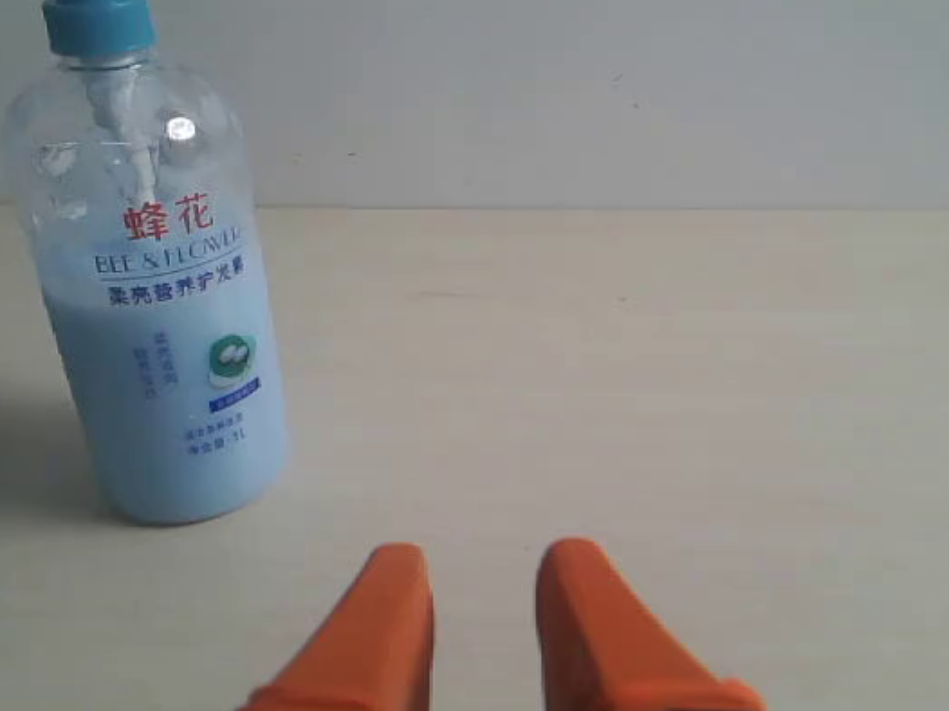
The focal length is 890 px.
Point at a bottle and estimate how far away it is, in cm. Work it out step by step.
Position in the image: (163, 309)
Edges: (36, 270), (253, 209)
Span in the image = √((253 - 36)² + (270 - 209)²) = 225 px
Real span ≈ 8.3 cm
Depth = focal length × real span / span in the image = 890 × 8.3 / 225 = 32.8 cm
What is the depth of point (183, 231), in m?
0.327
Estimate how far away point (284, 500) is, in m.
0.410
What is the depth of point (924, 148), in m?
0.660
